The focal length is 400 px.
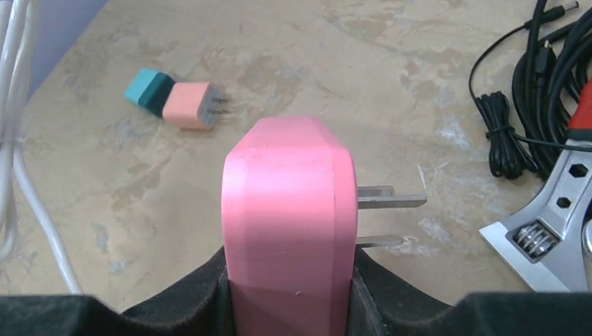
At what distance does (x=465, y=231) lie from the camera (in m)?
0.246

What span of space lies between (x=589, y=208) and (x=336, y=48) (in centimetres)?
23.0

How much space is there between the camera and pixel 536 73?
26.0 cm

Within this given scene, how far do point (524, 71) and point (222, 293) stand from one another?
269 mm

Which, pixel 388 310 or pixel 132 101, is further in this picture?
pixel 132 101

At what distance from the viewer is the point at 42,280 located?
372 mm

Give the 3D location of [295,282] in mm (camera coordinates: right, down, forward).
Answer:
(0, 26, 90)

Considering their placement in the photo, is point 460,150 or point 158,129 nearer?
point 460,150

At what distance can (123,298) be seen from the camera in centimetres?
32.6

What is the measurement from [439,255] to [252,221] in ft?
0.637

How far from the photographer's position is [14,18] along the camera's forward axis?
0.231m

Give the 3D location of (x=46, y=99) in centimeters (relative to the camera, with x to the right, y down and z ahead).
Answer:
(-32.8, -9.0, 51.6)

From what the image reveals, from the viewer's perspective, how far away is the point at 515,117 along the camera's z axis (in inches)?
10.39

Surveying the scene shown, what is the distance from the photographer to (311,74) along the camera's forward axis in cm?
35.4

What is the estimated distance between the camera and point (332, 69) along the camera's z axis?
1.138ft

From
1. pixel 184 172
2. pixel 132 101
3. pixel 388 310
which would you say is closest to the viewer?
pixel 388 310

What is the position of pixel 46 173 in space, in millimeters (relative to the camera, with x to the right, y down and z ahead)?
(-282, 6, 444)

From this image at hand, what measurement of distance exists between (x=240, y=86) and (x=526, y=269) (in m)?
0.281

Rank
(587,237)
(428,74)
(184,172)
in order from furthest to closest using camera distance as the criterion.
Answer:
1. (184,172)
2. (428,74)
3. (587,237)

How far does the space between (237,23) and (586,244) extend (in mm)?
368

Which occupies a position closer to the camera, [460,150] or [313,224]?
[313,224]

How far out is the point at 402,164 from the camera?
11.14 inches

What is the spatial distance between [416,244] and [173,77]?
312mm
